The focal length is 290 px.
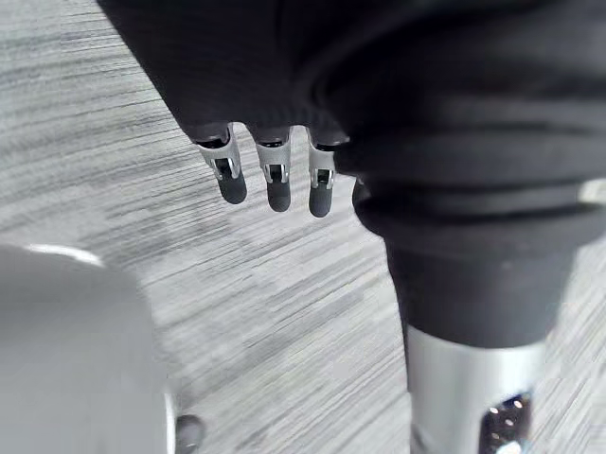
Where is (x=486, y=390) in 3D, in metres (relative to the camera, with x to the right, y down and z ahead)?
(0.040, 0.034, 0.065)

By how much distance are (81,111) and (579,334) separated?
174.7cm

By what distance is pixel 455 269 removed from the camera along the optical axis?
6.2 cm

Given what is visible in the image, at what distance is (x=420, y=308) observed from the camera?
71 mm

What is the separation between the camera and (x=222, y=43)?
0.066 metres

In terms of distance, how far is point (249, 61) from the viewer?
0.071 m

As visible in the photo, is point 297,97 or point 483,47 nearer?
point 483,47

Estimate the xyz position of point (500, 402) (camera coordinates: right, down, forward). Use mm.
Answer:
(43, 37, 65)

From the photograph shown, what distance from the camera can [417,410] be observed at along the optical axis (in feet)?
0.262

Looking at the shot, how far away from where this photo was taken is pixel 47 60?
46.8cm

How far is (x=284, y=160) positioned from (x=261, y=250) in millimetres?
450

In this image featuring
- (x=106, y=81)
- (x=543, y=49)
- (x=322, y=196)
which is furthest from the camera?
(x=106, y=81)

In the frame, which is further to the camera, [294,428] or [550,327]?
[294,428]

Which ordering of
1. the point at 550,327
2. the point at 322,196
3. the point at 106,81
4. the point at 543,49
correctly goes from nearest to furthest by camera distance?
the point at 543,49, the point at 550,327, the point at 322,196, the point at 106,81

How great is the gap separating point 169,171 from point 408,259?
1.842ft

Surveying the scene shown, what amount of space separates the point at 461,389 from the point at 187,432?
1.980ft

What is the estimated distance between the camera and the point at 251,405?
0.574m

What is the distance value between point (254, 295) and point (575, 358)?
1.346 meters

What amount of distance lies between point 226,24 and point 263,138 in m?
0.078

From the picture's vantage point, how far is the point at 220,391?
54.9cm

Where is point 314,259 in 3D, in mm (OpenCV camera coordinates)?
(10, 49, 663)

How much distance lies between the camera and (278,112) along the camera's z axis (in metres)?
0.092
